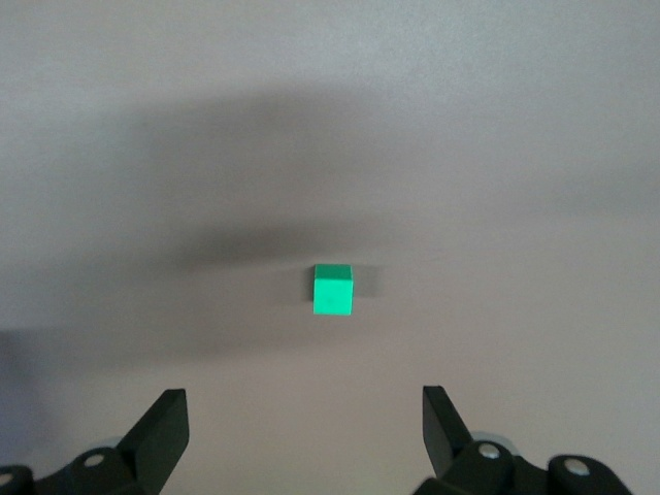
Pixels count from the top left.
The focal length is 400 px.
### open gripper how much for the green cube? Roughly is fine.
4 centimeters

